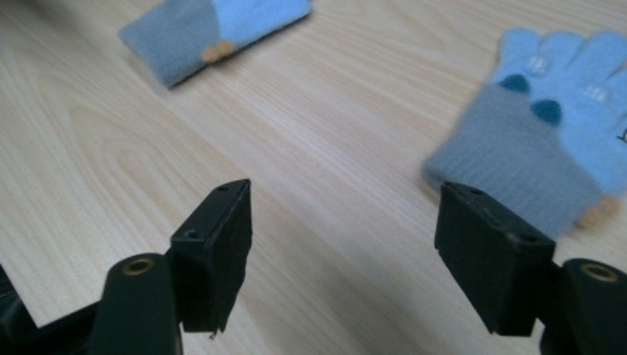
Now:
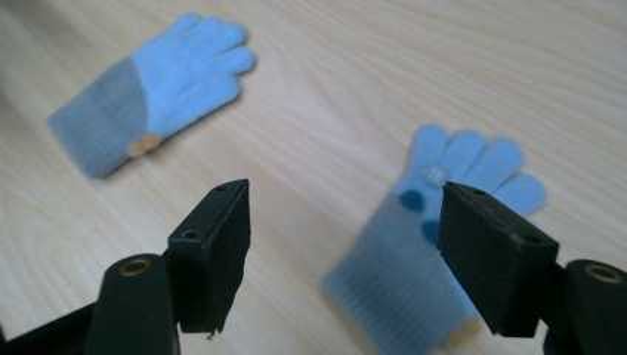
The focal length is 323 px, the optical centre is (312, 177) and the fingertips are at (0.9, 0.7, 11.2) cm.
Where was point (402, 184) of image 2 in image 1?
[499, 75]
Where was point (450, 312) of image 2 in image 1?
[582, 189]
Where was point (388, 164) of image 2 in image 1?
[475, 66]
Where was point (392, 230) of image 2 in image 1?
[496, 114]
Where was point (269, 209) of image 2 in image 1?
[351, 108]
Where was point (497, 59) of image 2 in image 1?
out of view
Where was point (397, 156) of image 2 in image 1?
[483, 58]
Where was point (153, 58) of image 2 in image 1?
out of view
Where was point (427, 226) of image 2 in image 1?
[537, 105]
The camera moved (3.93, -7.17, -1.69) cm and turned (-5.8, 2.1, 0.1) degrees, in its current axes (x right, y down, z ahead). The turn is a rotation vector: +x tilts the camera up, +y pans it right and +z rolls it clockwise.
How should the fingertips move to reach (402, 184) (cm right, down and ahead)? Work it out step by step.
In image 1: (499, 75)
Lens distortion: small
With the camera's turn undone = (499, 75) rotated by (5.8, -2.1, -0.1) degrees = (490, 40)
Disparity in y = 40 - 184 = -144 px
Pixels from centre = 40 - 177 = -137 px
Depth = (focal length × move down - pixels from centre × move ahead) / disparity = (323 × (-7.17) - (-137) × (-1.69)) / (-144) = (-2315.91 - 231.53) / (-144) = -2547.44 / (-144) = 17.7 cm
Right of the camera = (x - centre x) × depth / focal length = (402 - 312) × 17.7 / 323 = 4.9 cm
Down from the camera = (y - centre y) × depth / focal length = (184 - 177) × 17.7 / 323 = 0.4 cm
Offset = (right, down, depth) - fingertips = (4.9, 0.4, 17.7) - (0.9, 0.7, 11.2) = (4.0, -0.3, 6.5) cm
Would the fingertips close on that exact spot? no
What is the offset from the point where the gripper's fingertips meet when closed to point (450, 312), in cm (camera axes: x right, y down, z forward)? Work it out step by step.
In image 1: (582, 189)
Lens distortion: small
With the camera's turn undone = (582, 189) rotated by (5.8, -2.1, -0.1) degrees = (563, 156)
Disparity in y = 156 - 312 = -156 px
Pixels from centre = 156 - 177 = -21 px
Depth = (focal length × move down - pixels from centre × move ahead) / disparity = (323 × (-7.17) - (-21) × (-1.69)) / (-156) = (-2315.91 - 35.49) / (-156) = -2351.4 / (-156) = 15.1 cm
Right of the camera = (x - centre x) × depth / focal length = (450 - 312) × 15.1 / 323 = 6.5 cm
Down from the camera = (y - centre y) × depth / focal length = (312 - 177) × 15.1 / 323 = 6.3 cm
Offset = (right, down, depth) - fingertips = (6.5, 6.3, 15.1) - (0.9, 0.7, 11.2) = (5.6, 5.6, 3.9) cm
Would the fingertips close on that exact spot? no
